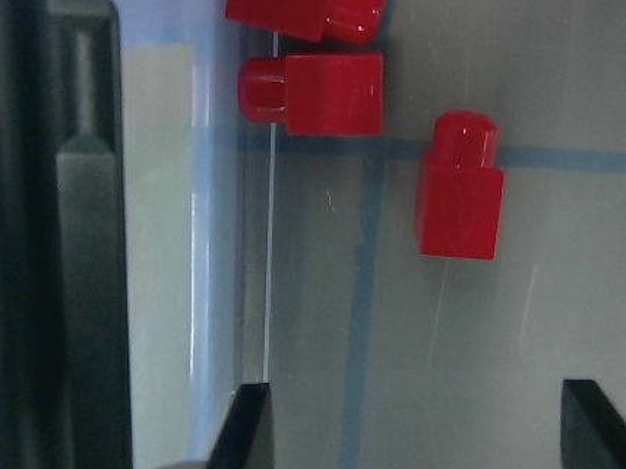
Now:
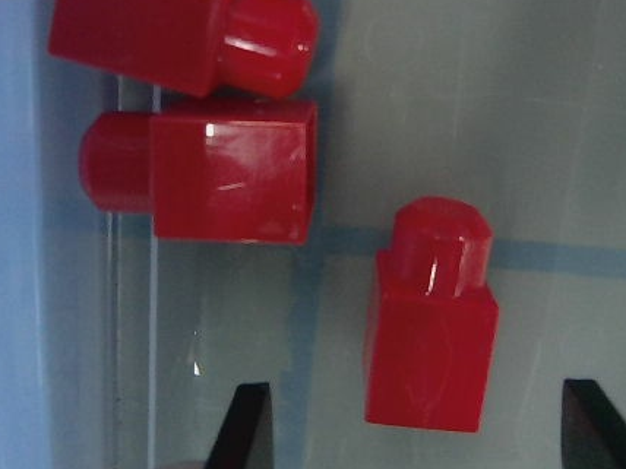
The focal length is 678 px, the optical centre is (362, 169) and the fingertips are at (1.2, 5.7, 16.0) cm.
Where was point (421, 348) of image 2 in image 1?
[456, 201]
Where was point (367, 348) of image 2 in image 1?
[419, 209]
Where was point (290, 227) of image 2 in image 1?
[372, 124]
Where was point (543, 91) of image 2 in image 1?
[529, 39]
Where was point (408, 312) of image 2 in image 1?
[446, 180]
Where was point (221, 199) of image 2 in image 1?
[330, 107]
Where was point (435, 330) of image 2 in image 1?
[464, 190]
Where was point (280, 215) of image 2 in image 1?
[366, 117]
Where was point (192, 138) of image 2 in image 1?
[313, 67]
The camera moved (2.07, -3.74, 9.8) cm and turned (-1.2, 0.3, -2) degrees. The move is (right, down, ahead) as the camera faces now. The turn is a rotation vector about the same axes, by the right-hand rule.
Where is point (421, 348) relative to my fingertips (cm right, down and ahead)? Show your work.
Same point in image 1: (456, 201)
Lens distortion: small
With the camera's turn undone = (456, 201) rotated by (1.2, -0.3, 2) degrees = (451, 190)
Disparity in y = 190 - 348 = -158 px
Pixels from centre = 190 - 169 = 21 px
Depth = (focal length · move down - pixels from centre · move ahead) / disparity = (678 · (-3.74) - 21 · 9.8) / (-158) = (-2535.72 - 205.8) / (-158) = -2741.52 / (-158) = 17.4 cm
Right of the camera = (x - centre x) · depth / focal length = (421 - 362) · 17.4 / 678 = 1.5 cm
Down from the camera = (y - centre y) · depth / focal length = (348 - 169) · 17.4 / 678 = 4.6 cm
From the fingertips = (right, down, depth) - fingertips = (1.5, 4.6, 17.4) - (1.2, 5.7, 16.0) = (0.3, -1.1, 1.4) cm
If I closed now, would that point be between the fingertips? maybe
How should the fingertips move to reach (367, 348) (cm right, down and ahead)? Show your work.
Same point in image 1: (419, 209)
Lens distortion: small
With the camera's turn undone = (419, 209) rotated by (1.2, -0.3, 2) degrees = (414, 197)
Disparity in y = 197 - 348 = -151 px
Pixels from centre = 197 - 169 = 28 px
Depth = (focal length · move down - pixels from centre · move ahead) / disparity = (678 · (-3.74) - 28 · 9.8) / (-151) = (-2535.72 - 274.4) / (-151) = -2810.12 / (-151) = 18.6 cm
Right of the camera = (x - centre x) · depth / focal length = (367 - 362) · 18.6 / 678 = 0.1 cm
Down from the camera = (y - centre y) · depth / focal length = (348 - 169) · 18.6 / 678 = 4.9 cm
From the fingertips = (right, down, depth) - fingertips = (0.1, 4.9, 18.6) - (1.2, 5.7, 16.0) = (-1.1, -0.8, 2.6) cm
If I closed now, would that point be between the fingertips? no
